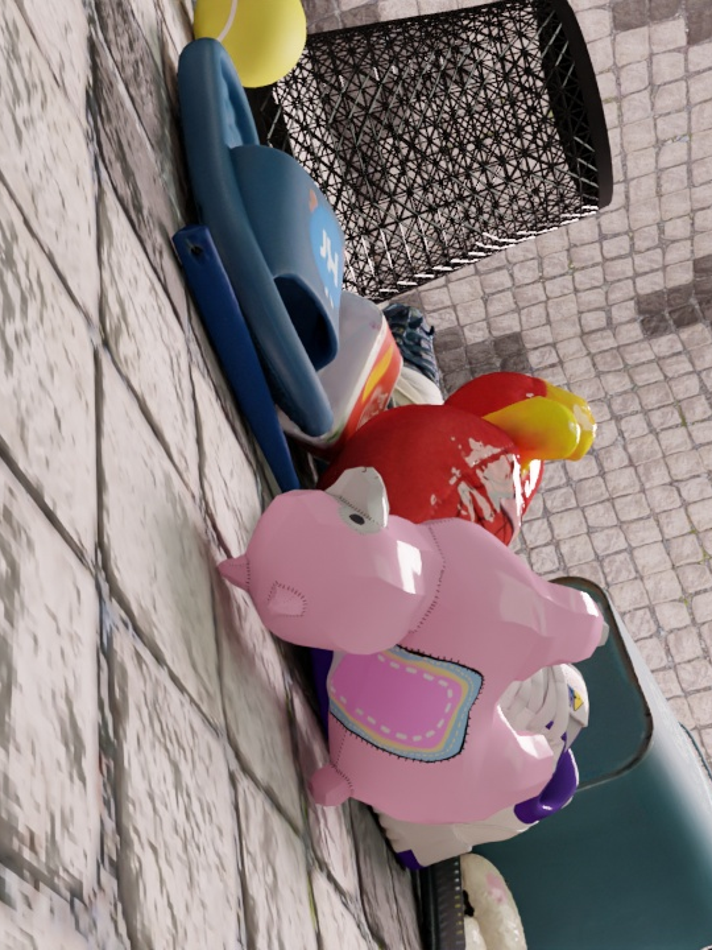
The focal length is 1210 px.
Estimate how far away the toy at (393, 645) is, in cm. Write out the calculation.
Edge pixels: (264, 625), (607, 625)
Actual size across the line of sight ~ 12.2 cm
Size in the image = 607 - 264 = 343 px
Distance from the camera = focal length * actual size / size in the image = 1210 * 12.2 / 343 = 43.0 cm
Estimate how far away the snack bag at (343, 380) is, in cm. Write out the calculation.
Edge pixels: (382, 311), (311, 450)
Actual size across the line of sight ~ 8.3 cm
Size in the image = sqrt((382 - 311)**2 + (450 - 311)**2) = 156 px
Distance from the camera = focal length * actual size / size in the image = 1210 * 8.3 / 156 = 64.4 cm
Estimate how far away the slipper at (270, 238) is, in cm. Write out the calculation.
Edge pixels: (180, 52), (333, 427)
Actual size across the line of sight ~ 18.7 cm
Size in the image = sqrt((333 - 180)**2 + (427 - 52)**2) = 405 px
Distance from the camera = focal length * actual size / size in the image = 1210 * 18.7 / 405 = 55.9 cm
